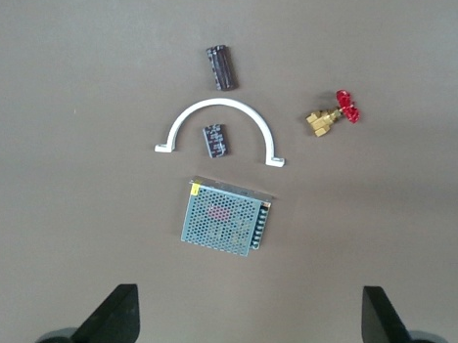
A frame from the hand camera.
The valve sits 43 centimeters from the gripper's fingertips.
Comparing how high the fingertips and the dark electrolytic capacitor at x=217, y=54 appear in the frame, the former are lower.
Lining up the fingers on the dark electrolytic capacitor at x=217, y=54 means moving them 7 centimeters to the left and 19 centimeters up.
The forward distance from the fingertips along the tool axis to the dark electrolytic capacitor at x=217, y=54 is 40 centimeters.
